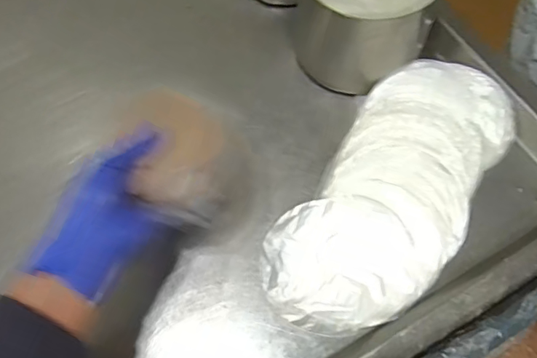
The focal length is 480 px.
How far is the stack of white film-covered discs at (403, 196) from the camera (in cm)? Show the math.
Opposite edges: (482, 72), (297, 326)
Physical span: about 30.2 cm
Span in the image = sqrt((482 - 297)^2 + (326 - 72)^2) = 314 px
Distance = focal length * physical span / span in the image = 480 * 30.2 / 314 = 46.2 cm
